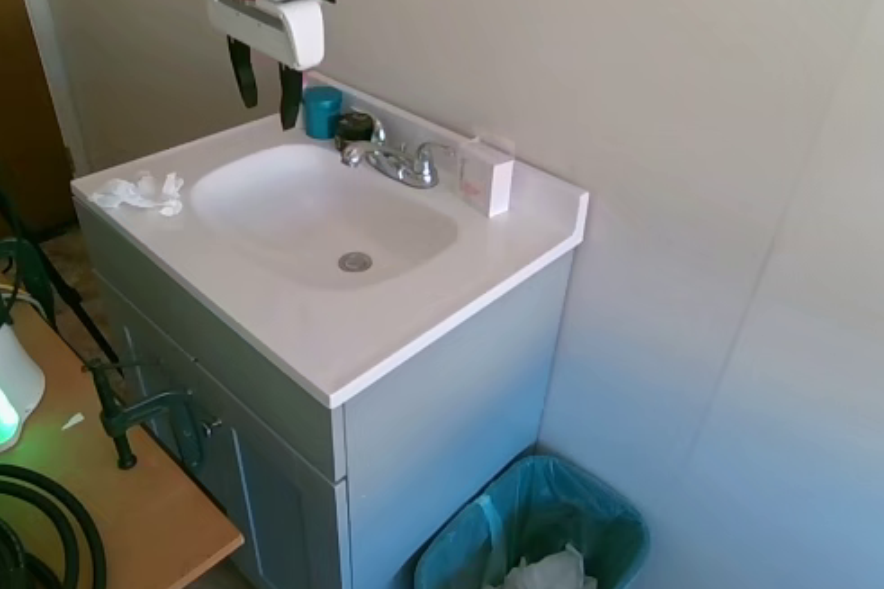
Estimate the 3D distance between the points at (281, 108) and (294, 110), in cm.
1.7
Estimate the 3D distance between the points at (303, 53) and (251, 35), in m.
0.096
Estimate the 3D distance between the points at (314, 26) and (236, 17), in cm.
12.6
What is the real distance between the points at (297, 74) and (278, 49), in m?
0.044
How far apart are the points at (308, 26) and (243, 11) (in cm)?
10.8
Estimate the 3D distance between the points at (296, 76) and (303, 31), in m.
0.078
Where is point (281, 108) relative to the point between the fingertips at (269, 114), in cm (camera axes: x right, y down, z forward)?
2.7, 0.3, -4.7
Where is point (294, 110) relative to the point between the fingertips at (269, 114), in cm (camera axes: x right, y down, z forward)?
4.1, 0.4, -3.9
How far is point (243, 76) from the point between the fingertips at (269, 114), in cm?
5.8
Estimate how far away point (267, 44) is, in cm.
83.3
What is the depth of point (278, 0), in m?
0.774
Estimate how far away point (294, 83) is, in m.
0.862
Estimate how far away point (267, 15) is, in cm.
81.5
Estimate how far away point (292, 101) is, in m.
0.878
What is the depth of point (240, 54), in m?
0.903
